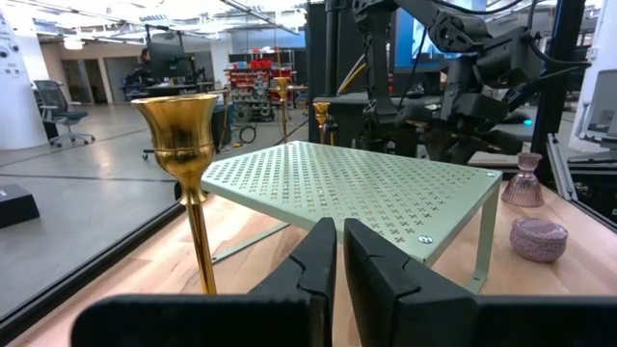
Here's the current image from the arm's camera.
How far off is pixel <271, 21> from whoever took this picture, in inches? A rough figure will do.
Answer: 167 in
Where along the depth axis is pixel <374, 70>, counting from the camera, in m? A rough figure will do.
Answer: 0.64 m
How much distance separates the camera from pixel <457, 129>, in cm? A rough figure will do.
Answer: 49 cm
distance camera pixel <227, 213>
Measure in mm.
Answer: 586 mm
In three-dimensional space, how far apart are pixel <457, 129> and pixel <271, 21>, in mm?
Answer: 4346 mm
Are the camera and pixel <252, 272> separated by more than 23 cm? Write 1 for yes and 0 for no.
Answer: 1
